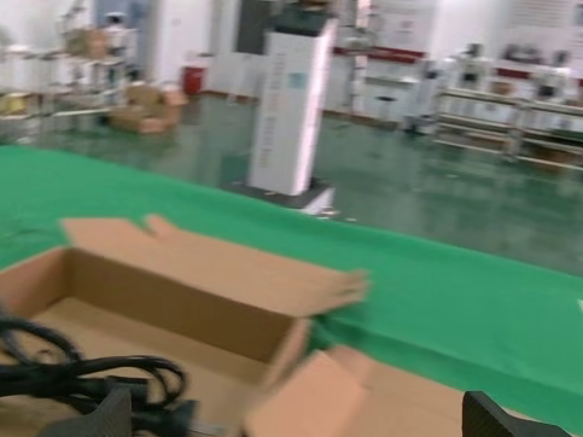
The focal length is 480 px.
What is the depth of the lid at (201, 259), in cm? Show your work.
True size ~ 30.8 cm
Edge pixels: (62, 222), (355, 302)
Apparent size = sqrt((355 - 62)**2 + (302 - 222)**2) = 304 px
Depth = focal length * true size / apparent size = 480 * 30.8 / 304 = 48.6 cm
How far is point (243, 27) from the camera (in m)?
6.74
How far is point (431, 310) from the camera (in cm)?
52.5
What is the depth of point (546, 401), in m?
0.40
